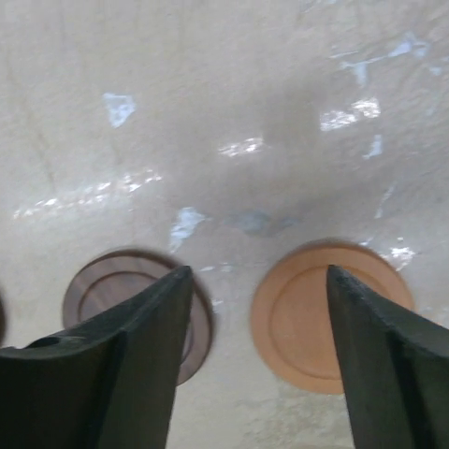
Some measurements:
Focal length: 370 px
After exchanging the two side halves of this picture, would the left half contain the part of the orange-tan coaster seen at (292, 331)? yes
If the orange-tan coaster seen at (292, 331) gets towed away from the middle of the image, which side goes last, left or right? left
Does the left side of the frame lie nearer to the dark brown coaster seen at (117, 276) than the right side does? yes
